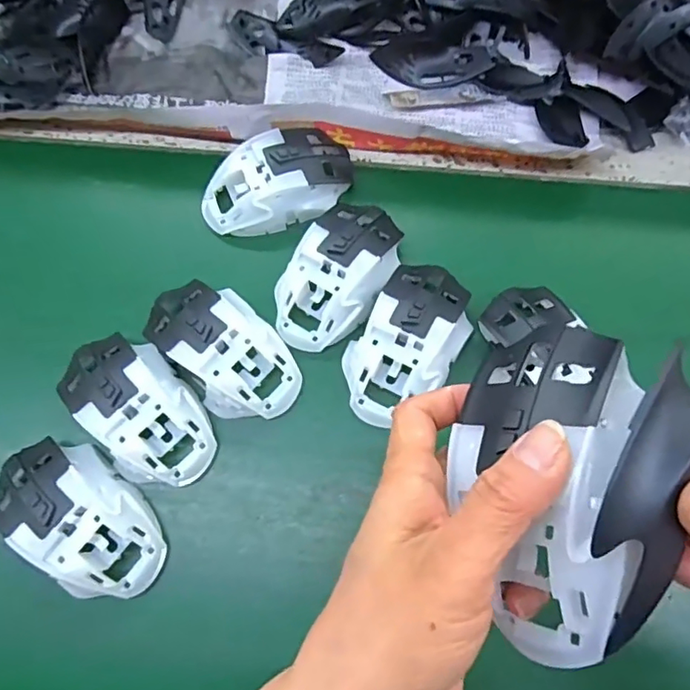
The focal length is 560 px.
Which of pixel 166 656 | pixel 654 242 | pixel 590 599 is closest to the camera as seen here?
pixel 590 599

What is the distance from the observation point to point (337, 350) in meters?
0.385

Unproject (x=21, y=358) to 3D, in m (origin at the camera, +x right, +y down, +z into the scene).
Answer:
(-0.232, 0.010, 0.399)

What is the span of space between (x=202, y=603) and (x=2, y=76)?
44.3 centimetres

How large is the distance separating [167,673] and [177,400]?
166 mm

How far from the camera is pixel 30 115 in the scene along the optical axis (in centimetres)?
45.7

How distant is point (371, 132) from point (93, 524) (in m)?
0.330

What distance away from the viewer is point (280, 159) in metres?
0.401

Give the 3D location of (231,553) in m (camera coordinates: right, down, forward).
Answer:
(-0.071, 0.131, 0.350)

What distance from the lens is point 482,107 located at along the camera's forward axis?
449mm

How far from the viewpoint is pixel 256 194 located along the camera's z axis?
401mm

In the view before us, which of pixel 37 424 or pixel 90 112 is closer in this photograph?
pixel 37 424

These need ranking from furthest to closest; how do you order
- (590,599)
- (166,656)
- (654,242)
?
(654,242)
(166,656)
(590,599)

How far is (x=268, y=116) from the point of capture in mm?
428

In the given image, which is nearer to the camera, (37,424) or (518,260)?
(37,424)

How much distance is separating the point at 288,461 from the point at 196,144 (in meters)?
0.269

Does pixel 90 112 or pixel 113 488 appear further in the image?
pixel 90 112

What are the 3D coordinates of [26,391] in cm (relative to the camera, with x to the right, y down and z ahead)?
(-22.3, 3.2, 38.9)

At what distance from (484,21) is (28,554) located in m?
0.506

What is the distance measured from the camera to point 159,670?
1.118ft

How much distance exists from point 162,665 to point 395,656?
251mm

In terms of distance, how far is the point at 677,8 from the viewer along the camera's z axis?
44.2cm

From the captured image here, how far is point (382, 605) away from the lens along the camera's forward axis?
161mm
